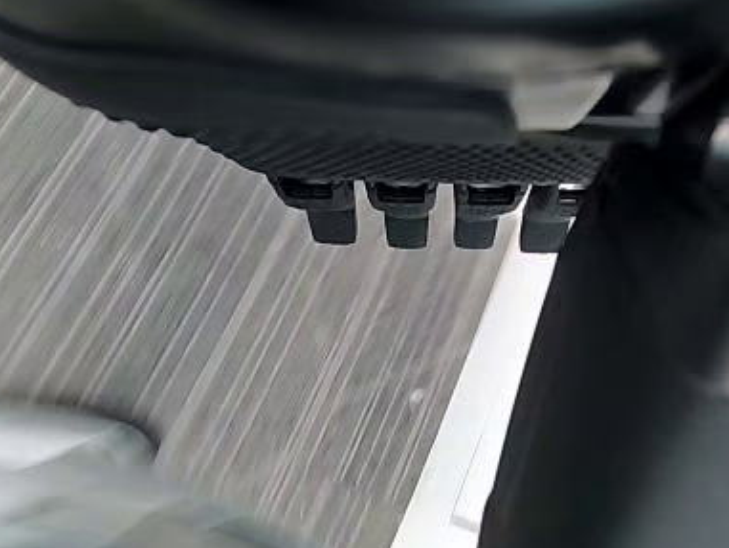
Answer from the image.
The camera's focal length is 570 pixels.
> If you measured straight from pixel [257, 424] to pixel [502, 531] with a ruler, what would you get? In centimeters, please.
59.4 centimeters
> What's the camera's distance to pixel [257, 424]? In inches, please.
Its depth is about 24.8 inches.
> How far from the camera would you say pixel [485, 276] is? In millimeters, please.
764 millimeters from the camera.
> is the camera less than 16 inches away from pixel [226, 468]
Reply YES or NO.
NO.
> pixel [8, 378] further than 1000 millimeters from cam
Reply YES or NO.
NO.
